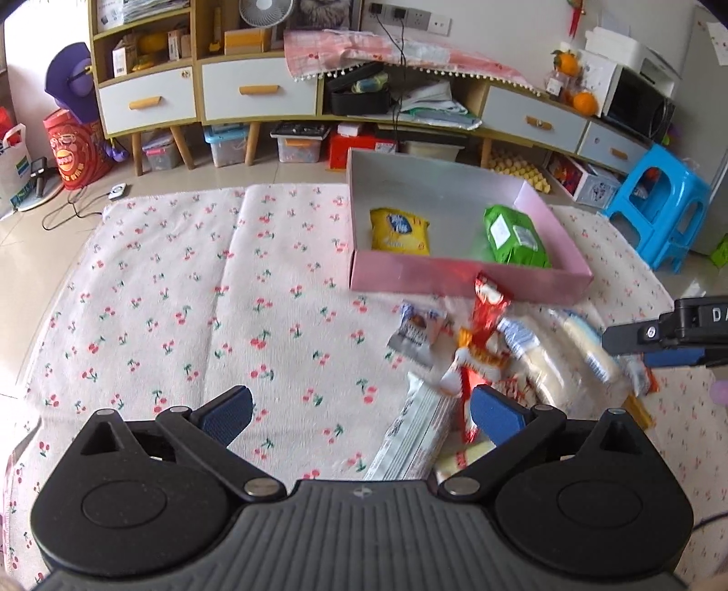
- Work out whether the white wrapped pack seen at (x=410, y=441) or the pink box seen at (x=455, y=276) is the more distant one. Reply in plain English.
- The pink box is farther.
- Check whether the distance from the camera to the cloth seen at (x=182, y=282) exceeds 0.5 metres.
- No
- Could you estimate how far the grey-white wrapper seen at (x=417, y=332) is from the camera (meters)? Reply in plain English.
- Its depth is about 0.248 metres.
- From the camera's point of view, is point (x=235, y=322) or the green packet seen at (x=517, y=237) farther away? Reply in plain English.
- I think the green packet seen at (x=517, y=237).
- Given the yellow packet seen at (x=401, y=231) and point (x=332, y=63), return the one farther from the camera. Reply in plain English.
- Point (x=332, y=63) is further.
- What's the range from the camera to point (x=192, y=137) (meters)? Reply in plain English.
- It's 0.984 metres away.
